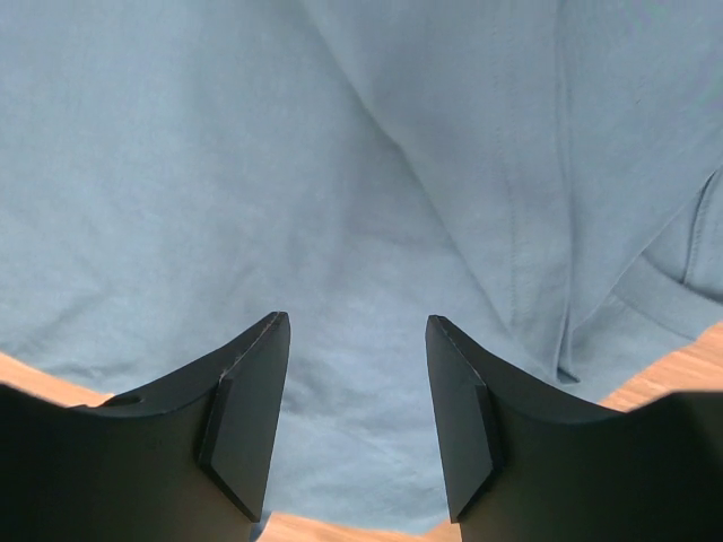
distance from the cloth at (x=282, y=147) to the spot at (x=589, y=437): 7.6 inches.
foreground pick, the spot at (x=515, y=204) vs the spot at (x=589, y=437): The spot at (x=589, y=437).
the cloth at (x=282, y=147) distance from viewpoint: 8.3 inches.
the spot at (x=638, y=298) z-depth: 8.6 inches.
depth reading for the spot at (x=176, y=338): 10.1 inches.
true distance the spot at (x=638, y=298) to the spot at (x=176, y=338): 9.8 inches.
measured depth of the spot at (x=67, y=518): 1.8 inches.
